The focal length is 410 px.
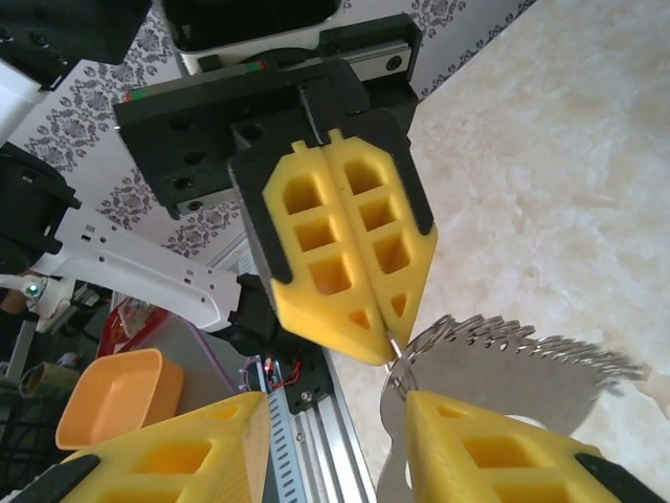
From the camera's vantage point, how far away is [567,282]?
40.8cm

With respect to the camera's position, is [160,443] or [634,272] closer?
[160,443]

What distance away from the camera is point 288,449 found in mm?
524

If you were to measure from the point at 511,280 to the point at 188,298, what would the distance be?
35.0 cm

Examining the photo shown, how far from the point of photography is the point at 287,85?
0.400 feet

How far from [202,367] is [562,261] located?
0.579 metres

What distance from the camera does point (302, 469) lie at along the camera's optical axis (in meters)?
0.497

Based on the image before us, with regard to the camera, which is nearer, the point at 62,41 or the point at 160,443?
the point at 160,443

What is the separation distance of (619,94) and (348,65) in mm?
483

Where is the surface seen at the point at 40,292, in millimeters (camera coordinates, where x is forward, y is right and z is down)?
(1245, -902, 113)

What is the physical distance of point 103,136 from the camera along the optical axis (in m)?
0.642

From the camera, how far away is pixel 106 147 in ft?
2.144

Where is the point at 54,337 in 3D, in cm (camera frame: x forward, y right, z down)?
(352.9, -242.8, 71.0)

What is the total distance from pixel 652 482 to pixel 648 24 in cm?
49.7

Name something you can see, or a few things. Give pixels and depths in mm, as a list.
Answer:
- orange bowl (110, 393): 814 mm

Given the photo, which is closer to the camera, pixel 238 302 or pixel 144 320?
pixel 238 302

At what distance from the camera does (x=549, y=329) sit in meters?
0.398

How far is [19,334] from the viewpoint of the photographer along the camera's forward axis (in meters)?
3.387
